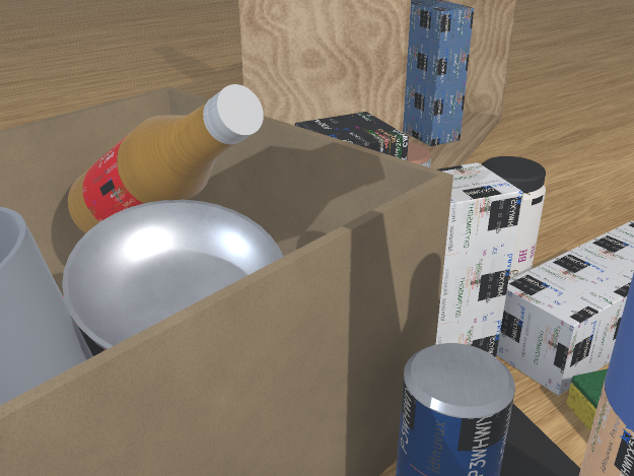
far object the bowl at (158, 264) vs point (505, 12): point (505, 12)
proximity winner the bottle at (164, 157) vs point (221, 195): bottle at (164, 157)
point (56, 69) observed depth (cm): 151.0
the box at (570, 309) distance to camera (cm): 54.4
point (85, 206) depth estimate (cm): 50.3
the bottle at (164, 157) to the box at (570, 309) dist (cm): 34.8
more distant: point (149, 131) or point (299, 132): point (299, 132)
